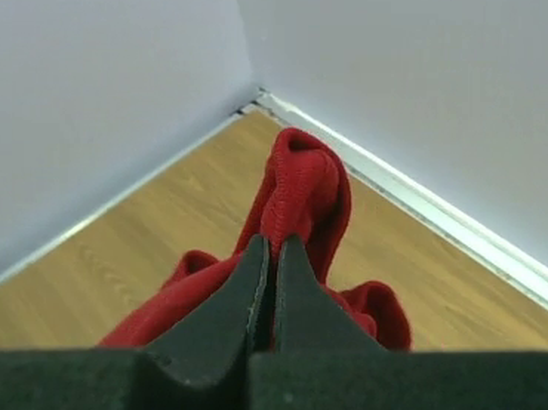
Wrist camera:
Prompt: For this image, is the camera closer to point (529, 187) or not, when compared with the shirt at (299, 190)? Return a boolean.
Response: false

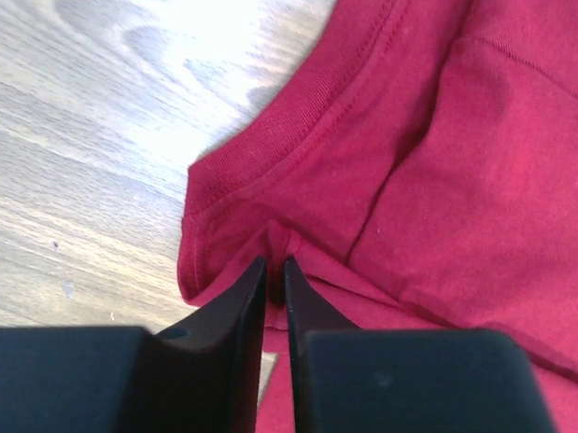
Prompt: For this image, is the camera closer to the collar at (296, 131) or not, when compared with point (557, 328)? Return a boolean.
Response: true

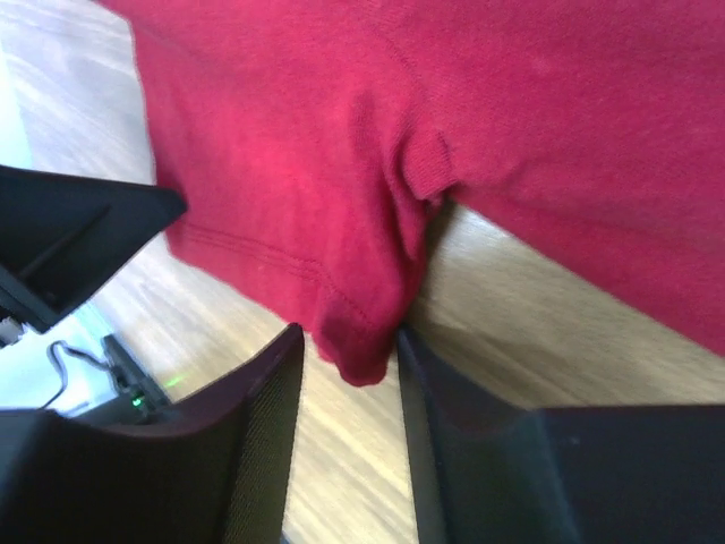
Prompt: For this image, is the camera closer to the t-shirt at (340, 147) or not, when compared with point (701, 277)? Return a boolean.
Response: false

